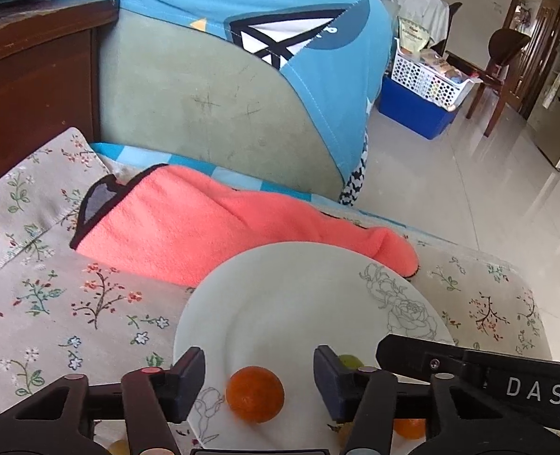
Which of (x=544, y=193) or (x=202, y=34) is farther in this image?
(x=544, y=193)

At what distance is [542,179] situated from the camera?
6.275ft

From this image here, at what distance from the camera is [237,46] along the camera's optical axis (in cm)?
31.7

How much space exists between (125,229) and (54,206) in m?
0.103

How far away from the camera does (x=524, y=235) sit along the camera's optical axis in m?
1.197

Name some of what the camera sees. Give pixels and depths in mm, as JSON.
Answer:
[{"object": "white plate", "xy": [284, 283], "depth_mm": 259}]

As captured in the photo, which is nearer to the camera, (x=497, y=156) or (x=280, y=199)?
(x=280, y=199)

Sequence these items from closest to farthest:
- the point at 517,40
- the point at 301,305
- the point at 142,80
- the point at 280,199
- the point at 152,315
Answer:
the point at 152,315, the point at 301,305, the point at 280,199, the point at 142,80, the point at 517,40

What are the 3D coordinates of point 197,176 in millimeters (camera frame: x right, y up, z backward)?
(-78, 49, -327)

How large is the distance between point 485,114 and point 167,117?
2.658 m

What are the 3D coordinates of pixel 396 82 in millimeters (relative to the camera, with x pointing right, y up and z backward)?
(576, 730, -1582)

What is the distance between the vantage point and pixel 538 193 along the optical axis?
1.646m

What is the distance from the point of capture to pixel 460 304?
0.303m

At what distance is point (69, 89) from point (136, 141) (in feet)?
0.378

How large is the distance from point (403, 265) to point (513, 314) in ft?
0.485

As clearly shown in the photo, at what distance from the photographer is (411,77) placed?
4.936 ft

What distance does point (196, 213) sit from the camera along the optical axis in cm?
27.3

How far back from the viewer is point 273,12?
289mm
